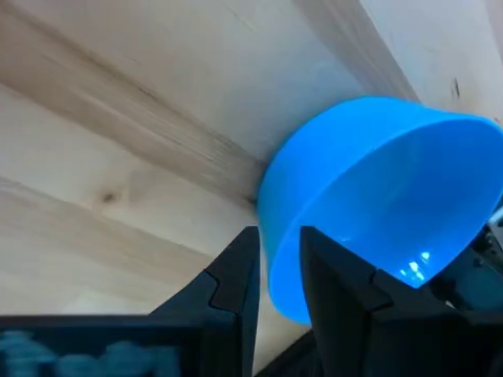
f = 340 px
Q: Robot, is the blue mini bowl at pixel column 388, row 173 under 45 mm from your finger tips? True or false?
A: False.
